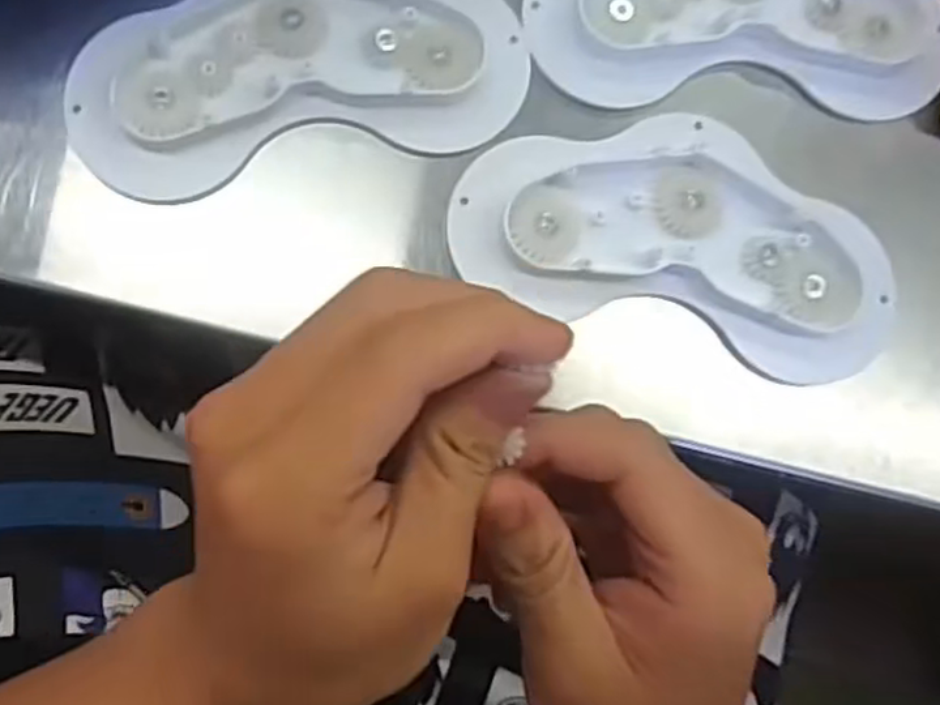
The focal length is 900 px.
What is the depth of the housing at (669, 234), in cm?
29.8
